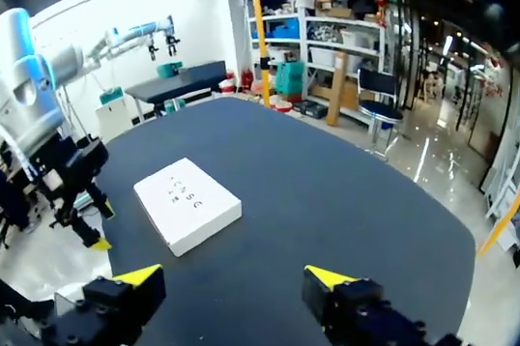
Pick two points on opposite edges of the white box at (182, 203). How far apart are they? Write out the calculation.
Physical size ≈ 14.2 cm
Endpoints: (153, 223), (216, 182)
Apparent size = sqrt((216 - 153)^2 + (223 - 182)^2) = 75 px
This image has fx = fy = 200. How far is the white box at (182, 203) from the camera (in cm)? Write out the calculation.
Distance = focal length * physical size / apparent size = 200 * 14.2 / 75 = 37.9 cm
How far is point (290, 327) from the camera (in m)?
0.221
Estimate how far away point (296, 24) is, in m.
2.011
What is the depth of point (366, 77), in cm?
110.6
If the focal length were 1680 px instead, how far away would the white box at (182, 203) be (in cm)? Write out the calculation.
Distance = focal length * physical size / apparent size = 1680 * 14.2 / 75 = 318.1 cm
